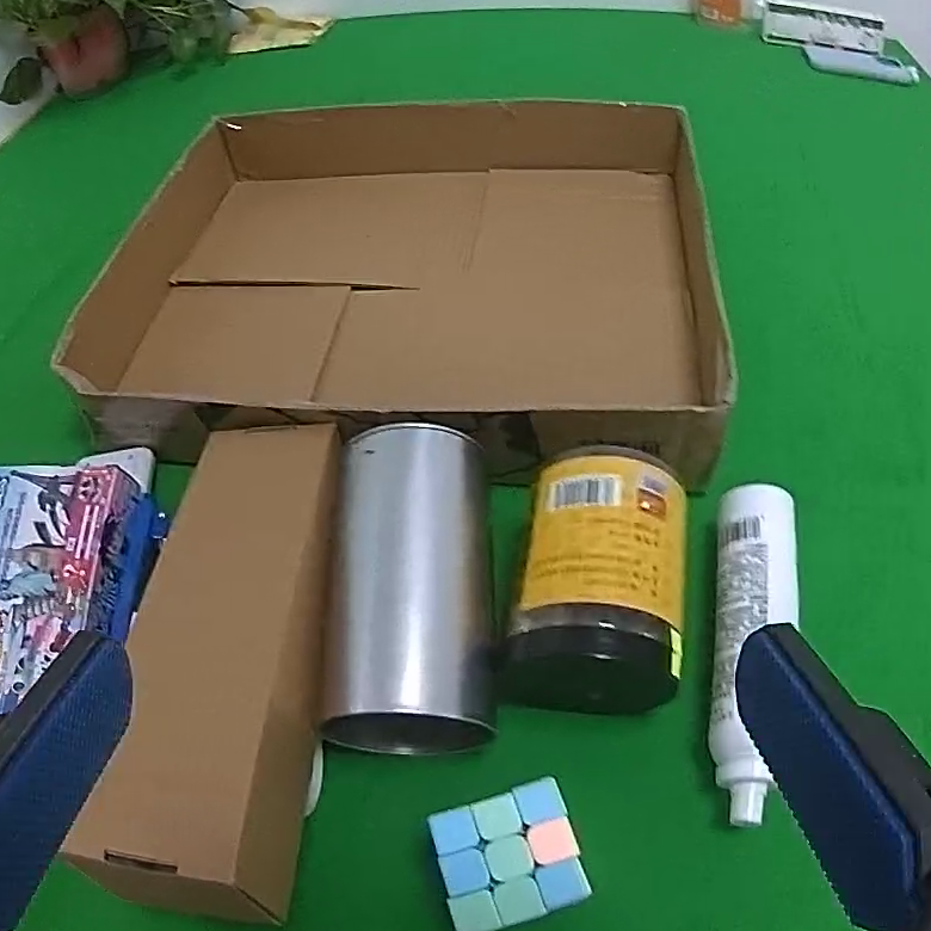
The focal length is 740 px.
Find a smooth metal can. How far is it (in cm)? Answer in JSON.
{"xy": [418, 581], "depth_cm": 33.5}
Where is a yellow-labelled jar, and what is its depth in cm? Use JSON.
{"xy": [603, 581], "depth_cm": 31.1}
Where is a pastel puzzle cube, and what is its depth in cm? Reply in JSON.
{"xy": [510, 858], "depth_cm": 25.4}
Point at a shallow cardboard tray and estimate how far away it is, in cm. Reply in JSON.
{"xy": [710, 295], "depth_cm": 43.6}
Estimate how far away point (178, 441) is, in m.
0.463
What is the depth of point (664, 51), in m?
0.838
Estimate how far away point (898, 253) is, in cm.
53.0
